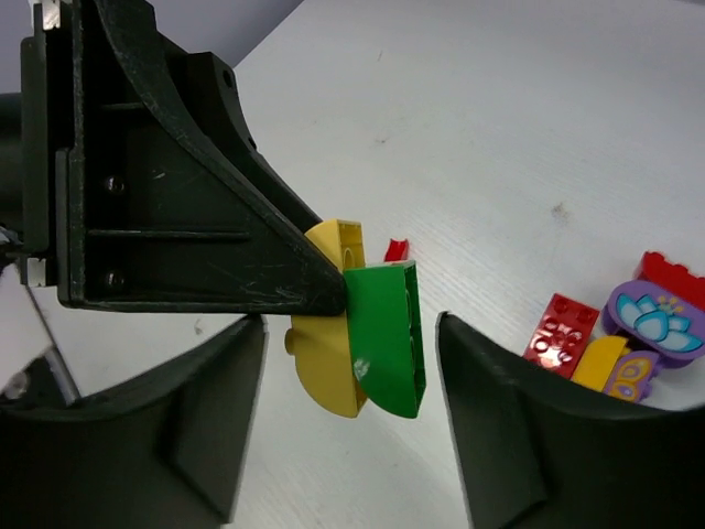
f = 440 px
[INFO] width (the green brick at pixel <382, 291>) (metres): 0.022
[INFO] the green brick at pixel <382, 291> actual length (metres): 0.045
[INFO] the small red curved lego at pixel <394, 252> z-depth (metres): 0.389
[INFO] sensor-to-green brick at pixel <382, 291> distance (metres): 0.130
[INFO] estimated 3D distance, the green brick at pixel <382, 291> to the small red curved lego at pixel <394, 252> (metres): 0.261
